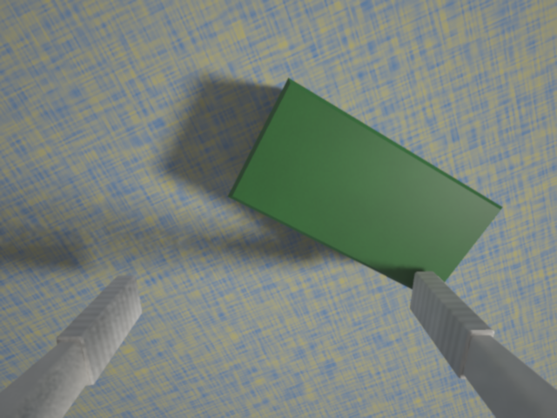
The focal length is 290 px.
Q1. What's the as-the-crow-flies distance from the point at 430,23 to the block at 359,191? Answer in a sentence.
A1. The straight-line distance between the point at 430,23 and the block at 359,191 is 7.5 cm.

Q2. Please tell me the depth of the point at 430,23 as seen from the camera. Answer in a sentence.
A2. Looking through the camera, the point at 430,23 is about 11.4 cm away.

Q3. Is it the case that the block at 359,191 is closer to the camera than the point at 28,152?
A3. yes

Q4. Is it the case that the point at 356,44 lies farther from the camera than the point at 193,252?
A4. no

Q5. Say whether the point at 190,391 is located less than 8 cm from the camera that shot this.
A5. no

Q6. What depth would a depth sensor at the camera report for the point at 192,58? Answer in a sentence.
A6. The photo places the point at 192,58 at a depth of 11.4 cm.

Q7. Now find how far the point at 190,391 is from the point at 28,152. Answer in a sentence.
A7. A string stretched from the point at 28,152 to the point at 190,391 would measure 14.1 cm.

